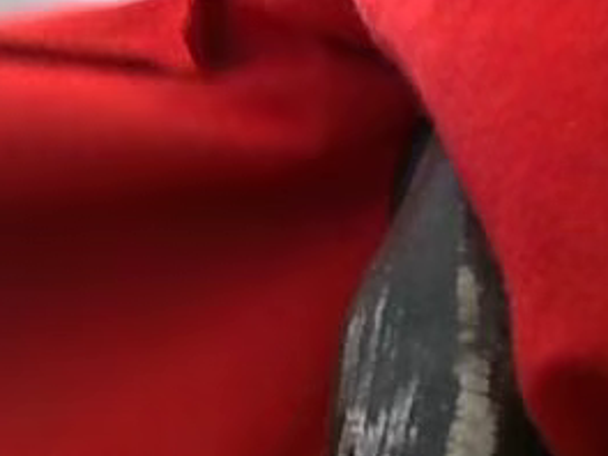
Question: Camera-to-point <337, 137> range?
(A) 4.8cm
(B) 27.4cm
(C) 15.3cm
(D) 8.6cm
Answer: (D) 8.6cm

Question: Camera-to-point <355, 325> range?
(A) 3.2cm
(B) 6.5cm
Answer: (B) 6.5cm

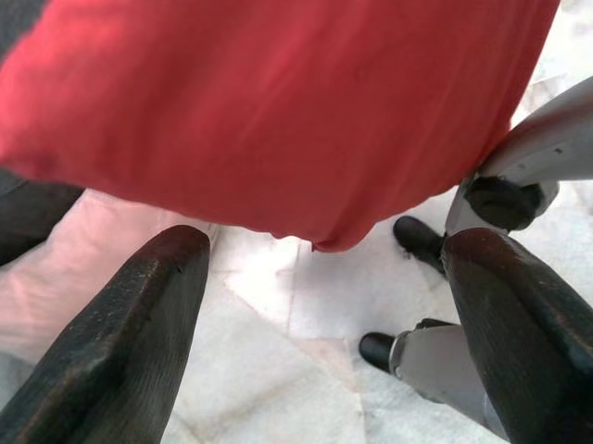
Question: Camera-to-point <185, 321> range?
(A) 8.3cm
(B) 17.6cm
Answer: (A) 8.3cm

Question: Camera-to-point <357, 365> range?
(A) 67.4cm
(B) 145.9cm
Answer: (A) 67.4cm

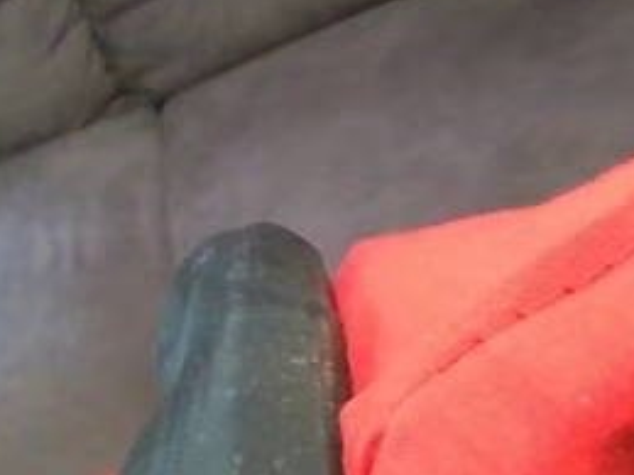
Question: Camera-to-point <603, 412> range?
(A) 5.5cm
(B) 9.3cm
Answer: (A) 5.5cm

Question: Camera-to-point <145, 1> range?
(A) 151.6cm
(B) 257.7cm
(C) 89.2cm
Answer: (C) 89.2cm

